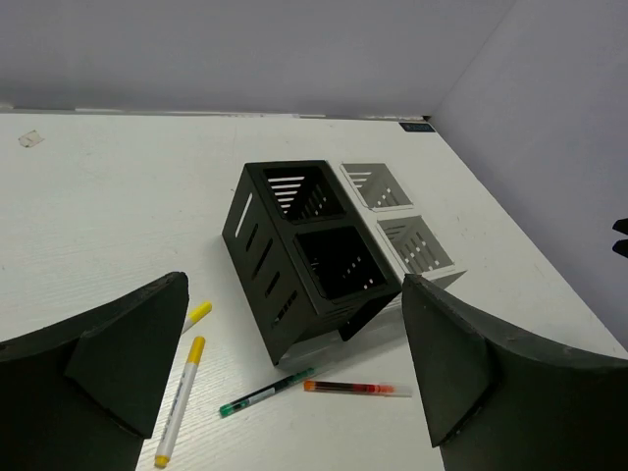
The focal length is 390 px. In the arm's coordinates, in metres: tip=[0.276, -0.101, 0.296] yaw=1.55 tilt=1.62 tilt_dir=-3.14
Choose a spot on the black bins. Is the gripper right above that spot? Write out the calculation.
Black bins: at (260, 250)
Going straight down, the gripper lands at: (184, 453)
Gap right in the picture ≈ 0.028 m
Gap up in the picture ≈ 0.183 m
Picture right, in the arm's axes = (cos(yaw), sin(yaw)) = (cos(1.55), sin(1.55)) = (0.021, 1.000)
Picture up, in the arm's axes = (-sin(yaw), cos(yaw)) = (-1.000, 0.021)
Move = gap right * picture right + gap up * picture up = 0.028 * (0.021, 1.000) + 0.183 * (-1.000, 0.021) = (-0.182, 0.032) m
New position = tip + move = (0.276, -0.101) + (-0.182, 0.032) = (0.094, -0.069) m
Length of the move = sqrt((-0.182)^2 + 0.032^2) = 0.185 m
Lined up (within 0.02 m)? 0.185 >= 0.02, so no
